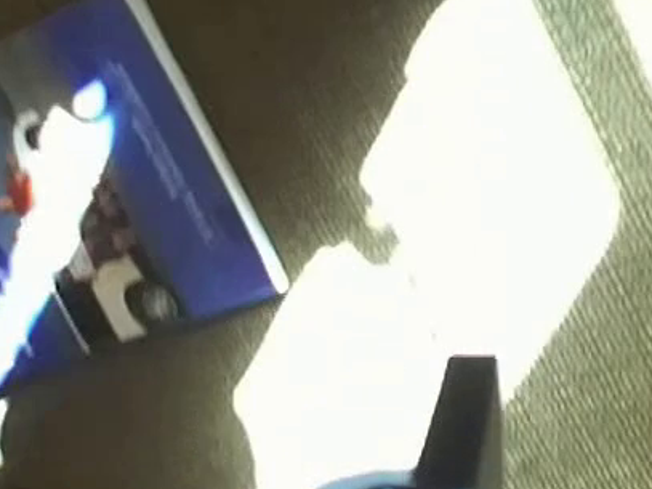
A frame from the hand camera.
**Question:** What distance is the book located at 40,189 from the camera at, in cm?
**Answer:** 62 cm

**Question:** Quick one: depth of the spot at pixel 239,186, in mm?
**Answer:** 564 mm

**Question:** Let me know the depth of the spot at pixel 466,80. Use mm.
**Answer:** 489 mm

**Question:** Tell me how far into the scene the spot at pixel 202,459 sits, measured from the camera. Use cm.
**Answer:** 63 cm

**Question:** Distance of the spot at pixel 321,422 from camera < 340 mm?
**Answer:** No

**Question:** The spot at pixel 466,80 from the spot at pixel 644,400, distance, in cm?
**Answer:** 16 cm

